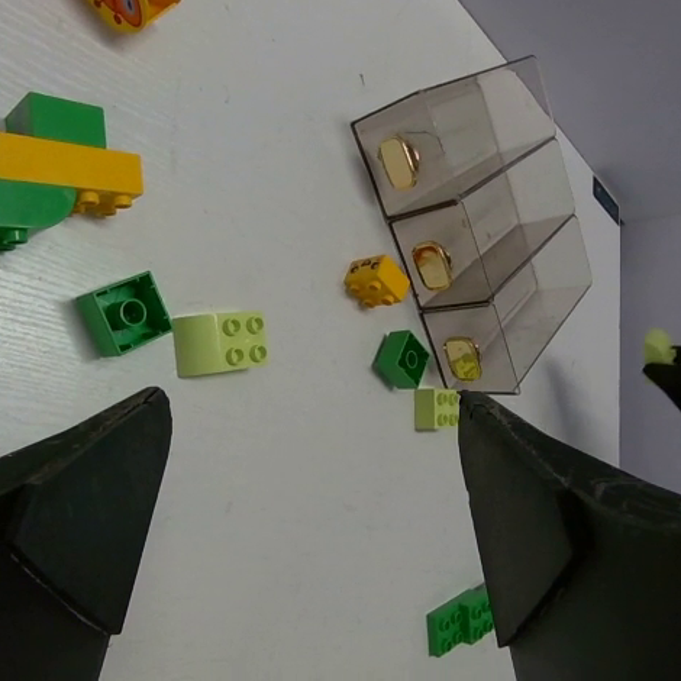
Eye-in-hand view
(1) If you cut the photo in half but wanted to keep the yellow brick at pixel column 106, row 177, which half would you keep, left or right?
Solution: left
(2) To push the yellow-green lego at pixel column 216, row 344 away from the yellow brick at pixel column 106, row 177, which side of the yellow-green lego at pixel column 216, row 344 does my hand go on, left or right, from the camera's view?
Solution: left
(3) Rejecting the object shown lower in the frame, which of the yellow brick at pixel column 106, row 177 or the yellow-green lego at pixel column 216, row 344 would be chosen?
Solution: the yellow brick
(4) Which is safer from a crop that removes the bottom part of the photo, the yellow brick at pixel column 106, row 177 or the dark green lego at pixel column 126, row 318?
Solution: the yellow brick
